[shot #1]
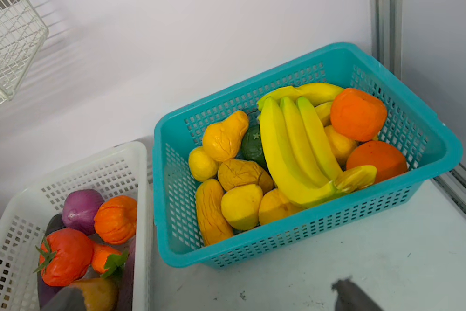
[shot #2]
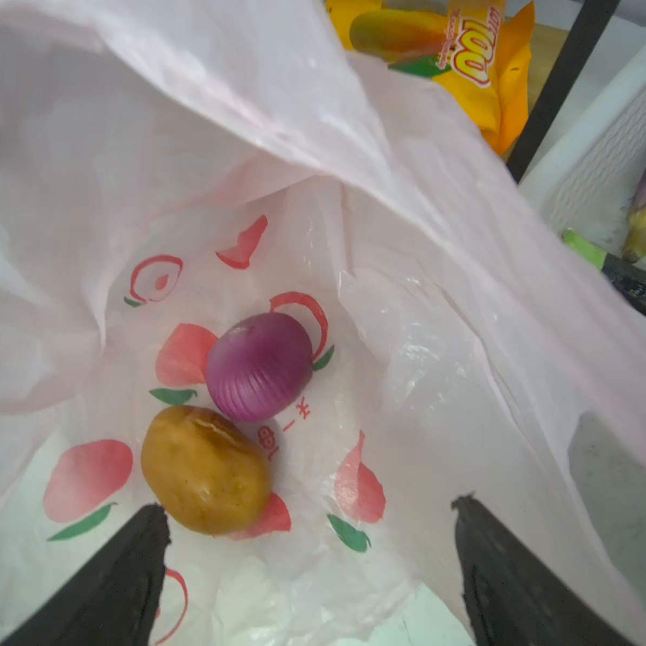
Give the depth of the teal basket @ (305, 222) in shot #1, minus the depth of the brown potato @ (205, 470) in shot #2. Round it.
4 in
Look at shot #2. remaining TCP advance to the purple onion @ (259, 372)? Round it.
Roughly 5 in
